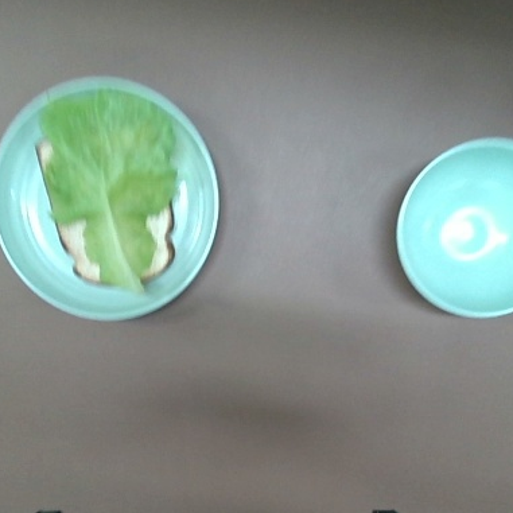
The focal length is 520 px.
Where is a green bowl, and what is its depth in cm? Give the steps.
Pixel: (488, 224)
Opposite edges: (488, 139), (488, 317)
Size in the image = 317 - 139 = 178 px
Actual size ≈ 13.6 cm
Depth = focal length × actual size / size in the image = 520 × 13.6 / 178 = 39.7 cm
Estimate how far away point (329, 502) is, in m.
0.498
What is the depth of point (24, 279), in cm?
45.7
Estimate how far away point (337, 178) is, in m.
0.454
